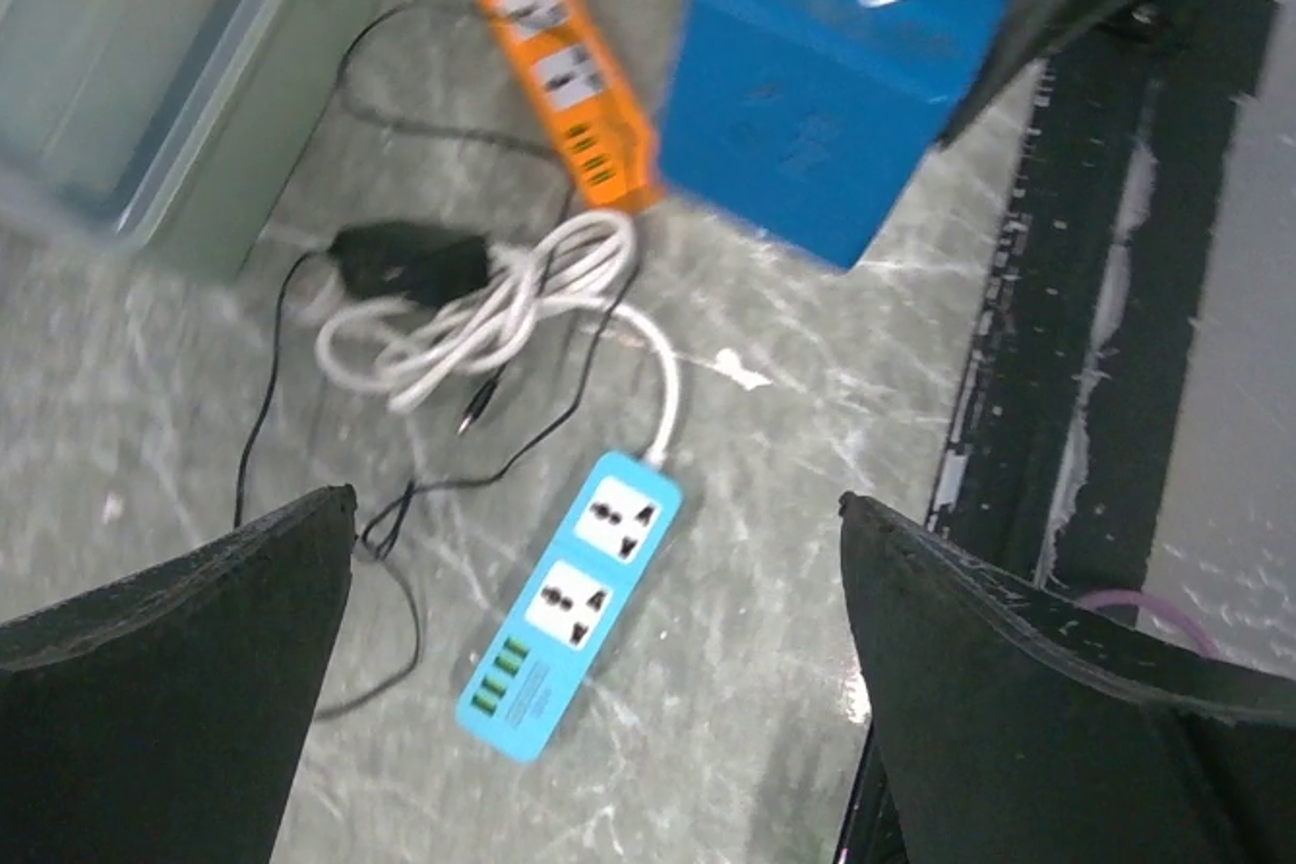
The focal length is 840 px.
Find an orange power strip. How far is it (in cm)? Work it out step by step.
Position in the image: (582, 99)
Edges: (536, 109), (616, 66)
Apparent size = √((616 − 536)² + (109 − 66)²) = 91 px
True size ≈ 5.2 cm
Distance = focal length × true size / apparent size = 840 × 5.2 / 91 = 48.0 cm
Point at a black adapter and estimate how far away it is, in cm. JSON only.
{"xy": [417, 262], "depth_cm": 41.7}
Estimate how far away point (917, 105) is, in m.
0.159
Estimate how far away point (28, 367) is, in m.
0.483
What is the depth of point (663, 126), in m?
0.196
